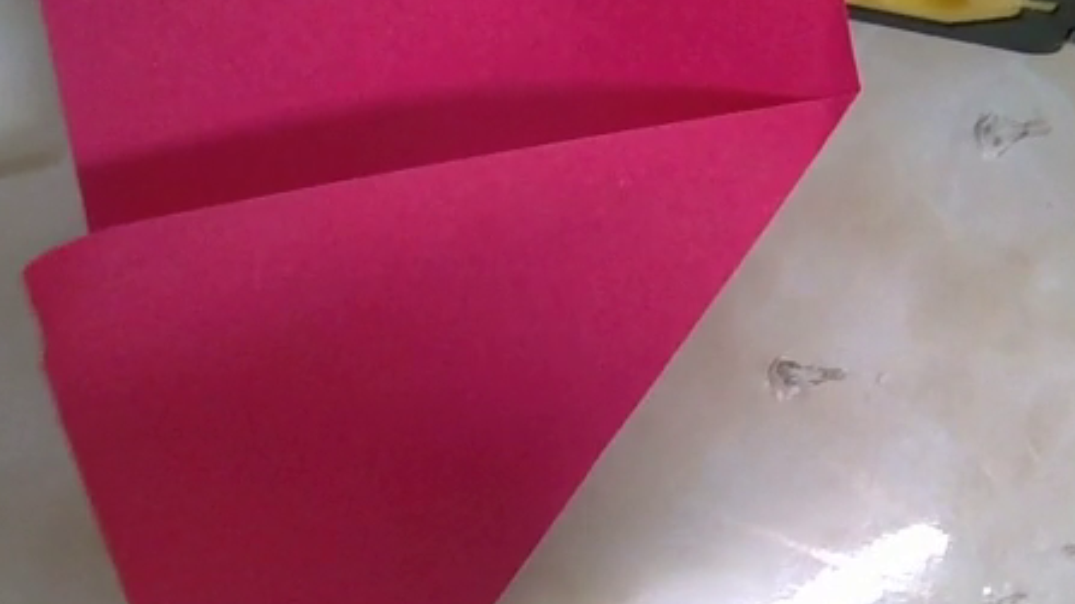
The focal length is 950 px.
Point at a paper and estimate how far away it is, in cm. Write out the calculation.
Position in the image: (436, 140)
Edges: (51, 255), (758, 232)
Size in pixels = sqrt((758 - 51)^2 + (255 - 232)^2) = 707 px
Real size: about 8.8 cm
Depth = focal length * real size / size in pixels = 950 * 8.8 / 707 = 11.8 cm
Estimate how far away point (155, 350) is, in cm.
11.5
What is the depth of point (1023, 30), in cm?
11.9
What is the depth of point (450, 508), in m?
0.13
